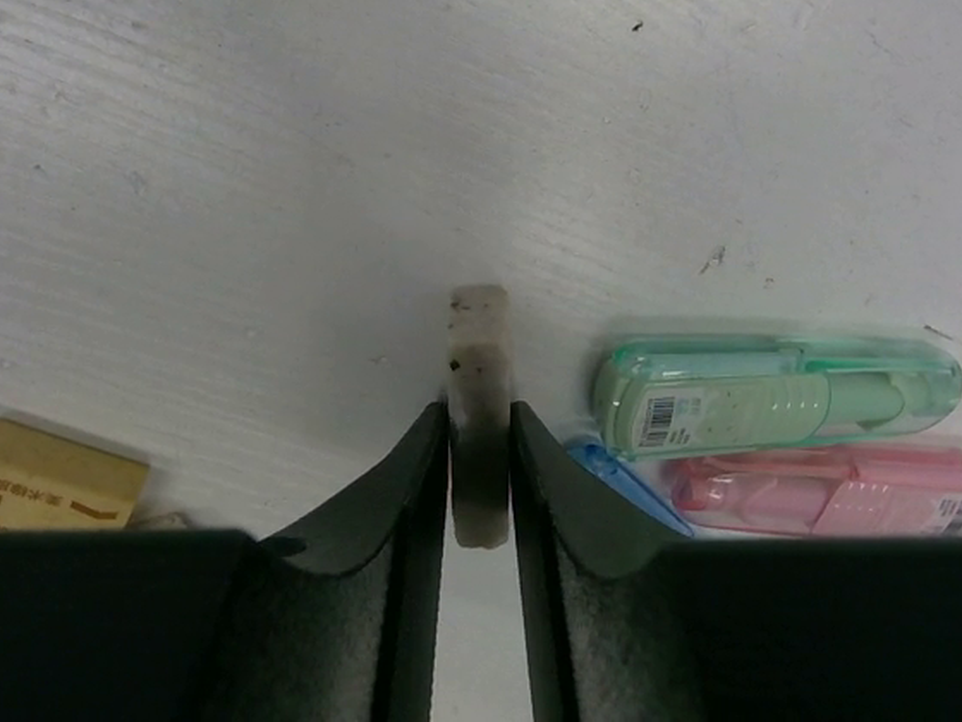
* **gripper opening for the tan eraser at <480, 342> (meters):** 0.011
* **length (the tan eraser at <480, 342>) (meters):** 0.055
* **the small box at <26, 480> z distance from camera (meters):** 0.133
